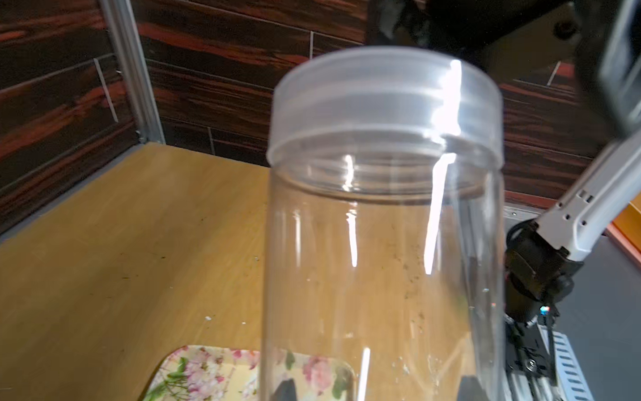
distance from the surface at (40, 50) to the surface at (273, 369)? about 0.659 meters
The surface at (28, 56) vs the surface at (273, 369): how much deeper into the scene is the first? about 0.458 meters
Camera distance of the surface at (220, 266)? about 0.472 meters
Which one is more distant from the lens: the surface at (40, 50) or the surface at (220, 82)? the surface at (220, 82)
How far apart, point to point, are the surface at (609, 290) and the surface at (220, 266)? about 0.690 meters
I need to know which of the surface at (604, 192) and the surface at (609, 290) is farther from the camera. the surface at (609, 290)
